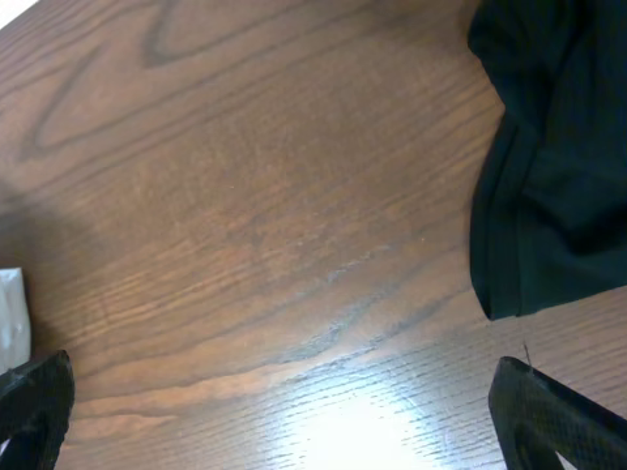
**What's the depth of pixel (611, 56) in this frame? Report lengths in mm. Don't use digits.**
One hundred sixty-eight millimetres

**From the camera's point of view, which is nearer: pixel (564, 85) or pixel (200, 188)?**
Pixel (564, 85)

**Pixel (557, 409) or pixel (239, 385), farther from camera?**
Pixel (239, 385)

**Tell me if pixel (109, 62) is beyond 480 millimetres from the camera.**
No

**Give me the direct distance from pixel (306, 418) to pixel (239, 385). Report lengths in mm. Don't use digits.**
Fifty-two millimetres

**Camera-to-pixel (306, 418) range? Report lengths in mm. Don't use digits.**
Two hundred eighty-seven millimetres

